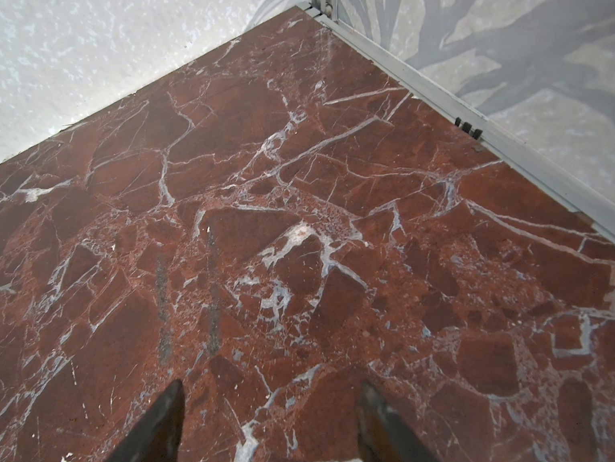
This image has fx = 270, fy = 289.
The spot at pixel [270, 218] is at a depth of 10 inches.
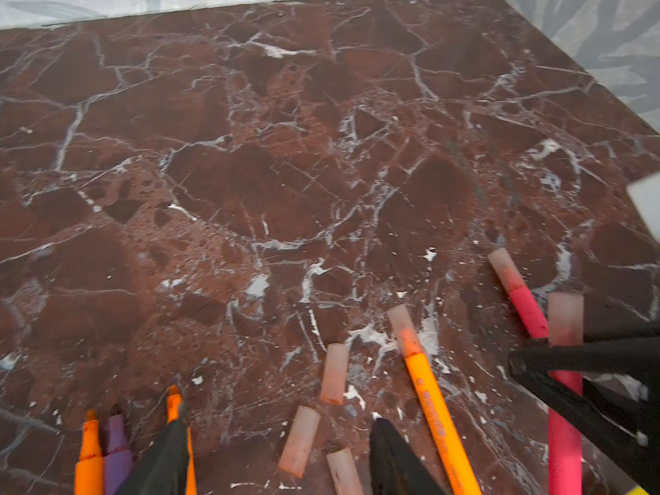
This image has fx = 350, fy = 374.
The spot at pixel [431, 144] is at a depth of 16 inches.
